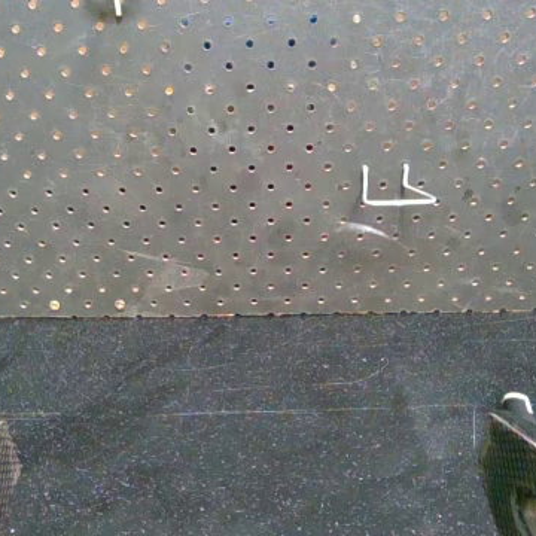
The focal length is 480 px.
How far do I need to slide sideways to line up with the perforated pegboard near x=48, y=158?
Left 14.3 centimeters.
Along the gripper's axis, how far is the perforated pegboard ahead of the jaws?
24.7 centimeters.
